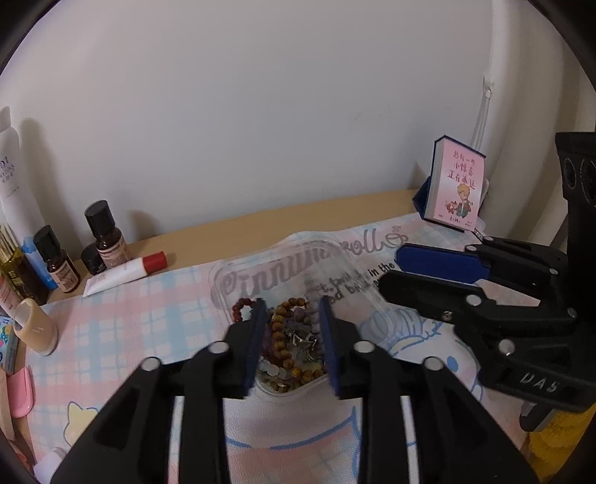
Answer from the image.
Prompt: How far from the camera would you say the spot at x=408, y=132 is?
Response: 370 millimetres.

Prompt: Need the camera-distance difference: the spot at x=292, y=409 minus the spot at x=337, y=374.
Response: 73 millimetres.

Prompt: Give the depth of the spot at x=412, y=141 relative to the camera.
Response: 390 millimetres.

Prompt: Estimate the camera's range to the spot at x=192, y=263.
Response: 238 millimetres.

Prompt: Tell me the distance from the viewpoint to the spot at x=211, y=116.
Response: 221 millimetres.

Prompt: distance the spot at x=292, y=409 and the spot at x=192, y=263
Response: 181 millimetres.

